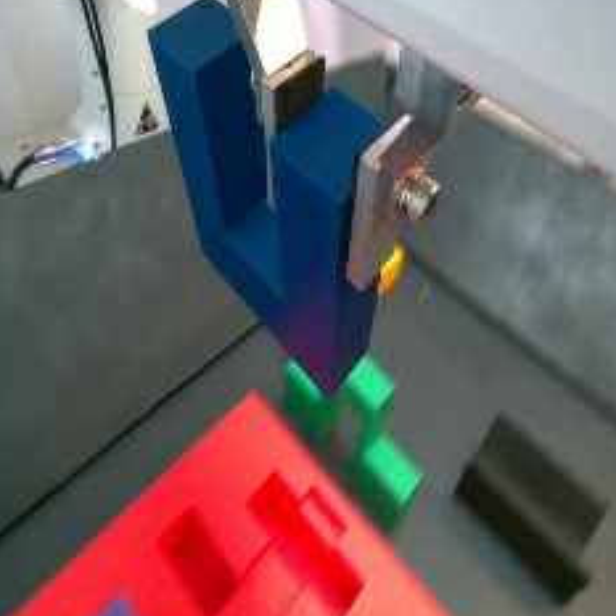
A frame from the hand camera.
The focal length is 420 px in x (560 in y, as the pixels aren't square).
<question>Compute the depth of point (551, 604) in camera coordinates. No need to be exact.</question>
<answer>Roughly 39 centimeters.</answer>
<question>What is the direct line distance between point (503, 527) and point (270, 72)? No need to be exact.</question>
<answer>Roughly 41 centimeters.</answer>
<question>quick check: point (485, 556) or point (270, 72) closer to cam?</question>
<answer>Point (270, 72).</answer>
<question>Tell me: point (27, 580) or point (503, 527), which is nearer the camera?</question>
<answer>Point (27, 580).</answer>
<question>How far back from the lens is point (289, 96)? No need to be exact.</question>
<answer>Roughly 13 centimeters.</answer>
